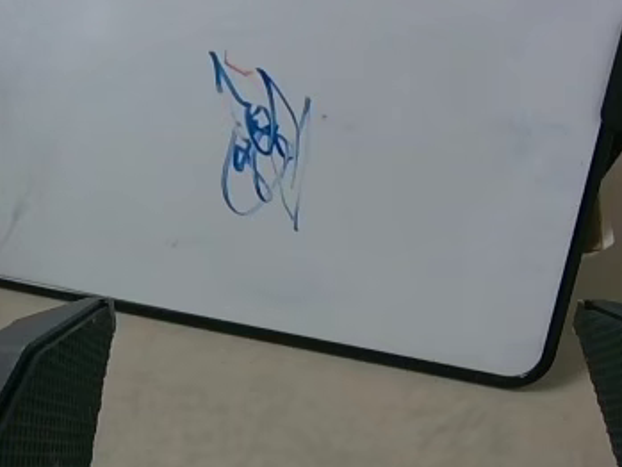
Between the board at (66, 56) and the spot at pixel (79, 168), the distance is 1.4 inches.
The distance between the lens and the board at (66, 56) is 8.8 inches.
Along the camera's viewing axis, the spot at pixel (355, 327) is 9.1 inches out.
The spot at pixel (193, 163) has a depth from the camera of 8.9 inches.
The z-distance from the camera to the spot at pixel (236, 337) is 9.5 inches.
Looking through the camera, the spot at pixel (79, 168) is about 9.2 inches away.
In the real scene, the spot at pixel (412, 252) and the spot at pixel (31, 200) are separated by 5.2 inches, point to point.
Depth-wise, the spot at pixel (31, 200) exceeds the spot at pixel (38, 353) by 6.6 inches.
